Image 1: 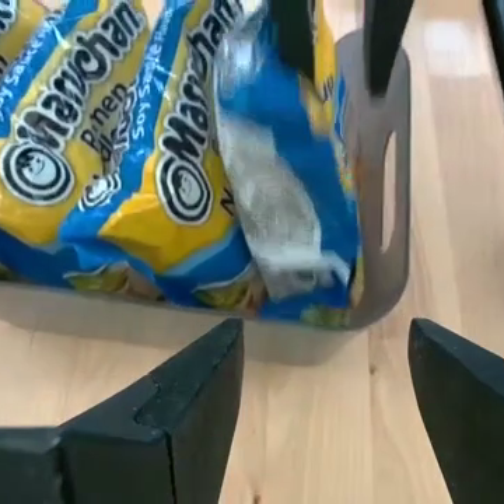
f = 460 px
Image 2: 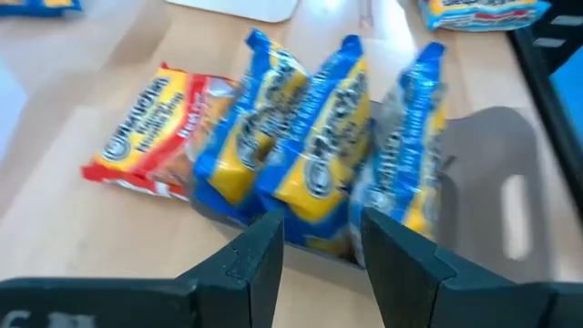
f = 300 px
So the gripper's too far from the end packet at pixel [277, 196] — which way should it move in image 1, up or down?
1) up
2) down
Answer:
1
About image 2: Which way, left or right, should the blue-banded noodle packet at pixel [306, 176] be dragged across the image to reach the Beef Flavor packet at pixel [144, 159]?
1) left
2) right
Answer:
1
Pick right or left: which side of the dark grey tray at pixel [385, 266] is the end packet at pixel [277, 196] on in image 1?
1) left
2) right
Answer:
1
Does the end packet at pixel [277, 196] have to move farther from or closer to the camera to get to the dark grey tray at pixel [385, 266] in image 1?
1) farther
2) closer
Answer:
1
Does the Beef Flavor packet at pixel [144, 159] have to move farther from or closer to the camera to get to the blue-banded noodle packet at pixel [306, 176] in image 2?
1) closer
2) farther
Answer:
1
